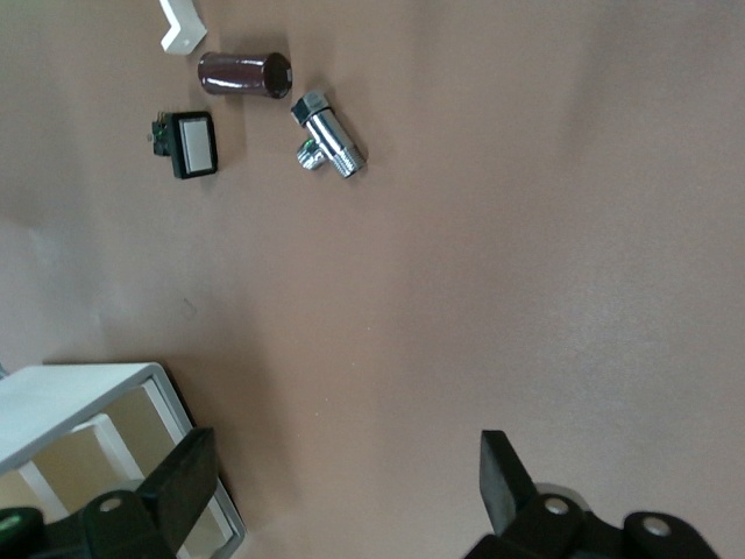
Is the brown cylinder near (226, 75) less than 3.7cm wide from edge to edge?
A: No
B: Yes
B

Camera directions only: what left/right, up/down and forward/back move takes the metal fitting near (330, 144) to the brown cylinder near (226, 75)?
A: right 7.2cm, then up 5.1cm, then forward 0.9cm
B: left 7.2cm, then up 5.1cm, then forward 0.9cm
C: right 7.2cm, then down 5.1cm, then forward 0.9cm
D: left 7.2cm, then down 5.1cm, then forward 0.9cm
B

